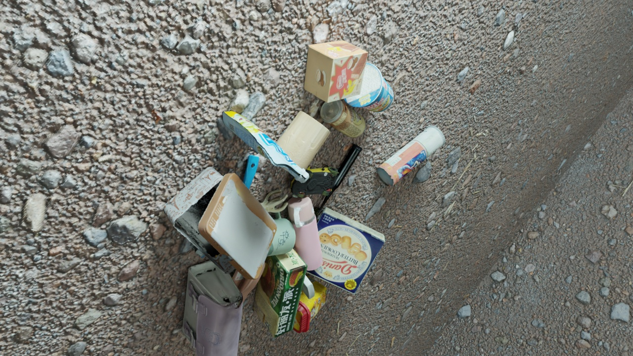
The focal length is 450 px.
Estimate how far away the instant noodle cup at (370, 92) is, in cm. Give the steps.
Endpoints: (376, 66), (352, 107)
Actual size ≈ 10.5 cm
Size in pixels = √((376 - 352)² + (107 - 66)²) = 48 px
Distance = focal length · actual size / size in pixels = 450 · 10.5 / 48 = 98.4 cm
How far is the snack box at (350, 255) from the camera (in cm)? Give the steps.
Endpoints: (317, 220), (380, 249)
Actual size ≈ 18.5 cm
Size in pixels = √((380 - 317)² + (249 - 220)²) = 69 px
Distance = focal length · actual size / size in pixels = 450 · 18.5 / 69 = 120.7 cm
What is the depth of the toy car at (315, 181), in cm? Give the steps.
Endpoints: (291, 184), (335, 180)
Actual size ≈ 10.7 cm
Size in pixels = √((335 - 291)² + (184 - 180)²) = 44 px
Distance = focal length · actual size / size in pixels = 450 · 10.7 / 44 = 109.4 cm
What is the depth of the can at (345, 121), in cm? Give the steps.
Endpoints: (322, 105), (364, 130)
Actual size ≈ 11.0 cm
Size in pixels = √((364 - 322)² + (130 - 105)²) = 49 px
Distance = focal length · actual size / size in pixels = 450 · 11.0 / 49 = 101.0 cm
